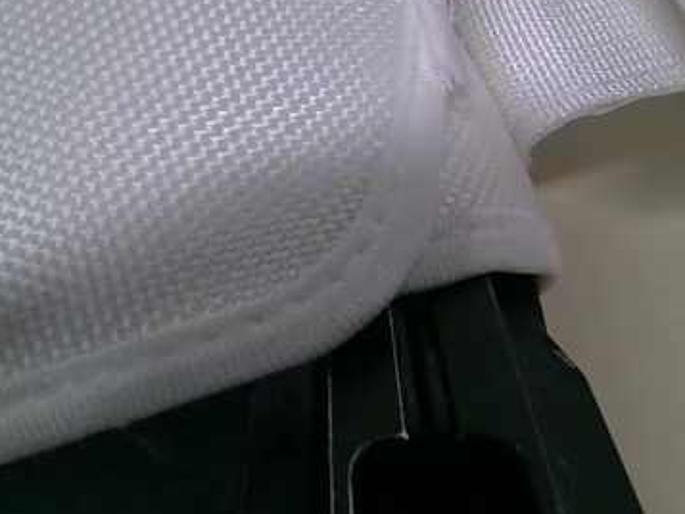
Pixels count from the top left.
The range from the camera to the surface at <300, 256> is 6.3 cm.
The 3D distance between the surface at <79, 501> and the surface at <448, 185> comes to 4.4 cm.
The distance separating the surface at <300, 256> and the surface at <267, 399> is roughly 1.2 cm.
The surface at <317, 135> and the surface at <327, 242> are 0.9 cm apart.
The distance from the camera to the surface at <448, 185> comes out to 6.7 cm.
